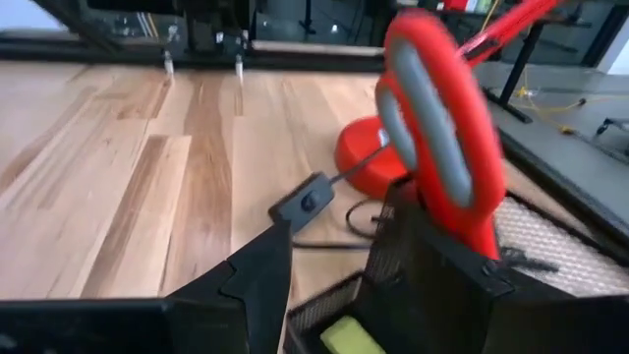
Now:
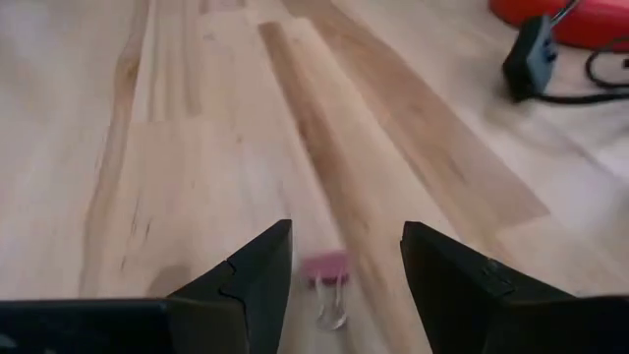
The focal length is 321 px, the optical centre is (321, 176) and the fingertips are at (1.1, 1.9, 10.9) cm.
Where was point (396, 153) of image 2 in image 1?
[162, 262]
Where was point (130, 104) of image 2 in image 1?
[2, 192]
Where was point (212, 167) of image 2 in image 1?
[22, 254]
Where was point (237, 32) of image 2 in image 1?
[132, 140]
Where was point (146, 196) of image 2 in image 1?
out of view
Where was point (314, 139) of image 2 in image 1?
[112, 243]
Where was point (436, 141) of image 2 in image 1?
[199, 256]
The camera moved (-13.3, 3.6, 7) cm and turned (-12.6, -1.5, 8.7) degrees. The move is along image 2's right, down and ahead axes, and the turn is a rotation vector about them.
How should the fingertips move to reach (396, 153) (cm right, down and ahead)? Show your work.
Same point in image 1: (162, 262)
Lens distortion: small
With the camera's turn undone = (162, 262) rotated by (12.6, 1.5, -8.7) degrees = (187, 210)
Shift in x = 187 - 396 = -209 px
Pixels from centre = 187 - 321 = -134 px
Depth = (focal length * move right - pixels from centre * move ahead) / shift = (321 * (-13.3) - (-134) * 7) / (-209) = (-4269.3 - (-938)) / (-209) = -3331.3 / (-209) = 15.9 cm
Right of the camera = (x - centre x) * depth / focal length = (396 - 321) * 15.9 / 321 = 3.7 cm
Down from the camera = (y - centre y) * depth / focal length = (153 - 176) * 15.9 / 321 = -1.1 cm
From the fingertips = (right, down, depth) - fingertips = (3.7, -1.1, 15.9) - (1.1, 1.9, 10.9) = (2.6, -3.0, 5.0) cm
Between the fingers? no
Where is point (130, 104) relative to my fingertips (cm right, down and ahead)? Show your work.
Same point in image 1: (2, 192)
Lens distortion: small
With the camera's turn undone = (2, 192) rotated by (12.6, 1.5, -8.7) degrees = (20, 168)
Shift in x = 20 - 130 = -110 px
Pixels from centre = 20 - 321 = -301 px
Depth = (focal length * move right - pixels from centre * move ahead) / shift = (321 * (-13.3) - (-301) * 7) / (-110) = (-4269.3 - (-2107)) / (-110) = -2162.3 / (-110) = 19.7 cm
Right of the camera = (x - centre x) * depth / focal length = (130 - 321) * 19.7 / 321 = -11.7 cm
Down from the camera = (y - centre y) * depth / focal length = (104 - 176) * 19.7 / 321 = -4.4 cm
From the fingertips = (right, down, depth) - fingertips = (-11.7, -4.4, 19.7) - (1.1, 1.9, 10.9) = (-12.8, -6.3, 8.8) cm
Between the fingers? no
